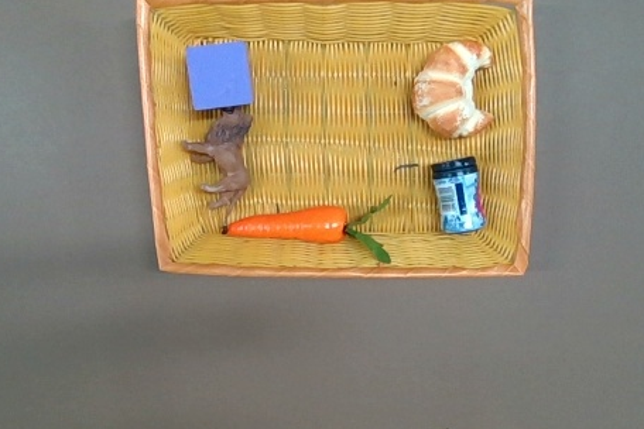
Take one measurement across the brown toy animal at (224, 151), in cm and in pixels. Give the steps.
Real size ≈ 8.0 cm
Edges: (213, 123), (242, 192)
Size in pixels = √((242 − 213)² + (192 − 123)²) = 75 px
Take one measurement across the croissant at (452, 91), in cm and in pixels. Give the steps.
Real size ≈ 9.5 cm
Edges: (452, 43), (452, 137)
Size in pixels = 137 − 43 = 94 px
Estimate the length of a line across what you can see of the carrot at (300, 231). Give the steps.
Real size ≈ 14.9 cm
Edges: (225, 233), (358, 230)
Size in pixels = √((358 − 225)² + (233 − 230)²) = 133 px
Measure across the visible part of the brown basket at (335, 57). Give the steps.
Real size ≈ 39.2 cm
Edges: (146, 134), (534, 134)
Size in pixels = 534 − 146 = 388 px
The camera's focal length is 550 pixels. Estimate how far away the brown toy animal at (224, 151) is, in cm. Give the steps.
Distance = focal length × real size ÷ size in pixels = 550 × 8.0 ÷ 75 = 58.7 cm
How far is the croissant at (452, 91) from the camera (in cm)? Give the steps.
Distance = focal length × real size ÷ size in pixels = 550 × 9.5 ÷ 94 = 55.6 cm
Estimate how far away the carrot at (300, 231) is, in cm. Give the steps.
Distance = focal length × real size ÷ size in pixels = 550 × 14.9 ÷ 133 = 61.6 cm
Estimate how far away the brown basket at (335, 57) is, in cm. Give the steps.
Distance = focal length × real size ÷ size in pixels = 550 × 39.2 ÷ 388 = 55.6 cm
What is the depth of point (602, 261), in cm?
62.8
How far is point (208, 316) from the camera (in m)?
0.648
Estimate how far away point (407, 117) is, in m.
0.608
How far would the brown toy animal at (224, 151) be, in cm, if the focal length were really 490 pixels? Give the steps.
Distance = focal length × real size ÷ size in pixels = 490 × 8.0 ÷ 75 = 52.3 cm
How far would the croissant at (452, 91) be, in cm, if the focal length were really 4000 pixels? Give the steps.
Distance = focal length × real size ÷ size in pixels = 4000 × 9.5 ÷ 94 = 404.3 cm
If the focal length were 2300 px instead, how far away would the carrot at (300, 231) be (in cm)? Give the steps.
Distance = focal length × real size ÷ size in pixels = 2300 × 14.9 ÷ 133 = 257.7 cm
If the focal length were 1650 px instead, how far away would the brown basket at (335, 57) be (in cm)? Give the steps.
Distance = focal length × real size ÷ size in pixels = 1650 × 39.2 ÷ 388 = 166.7 cm
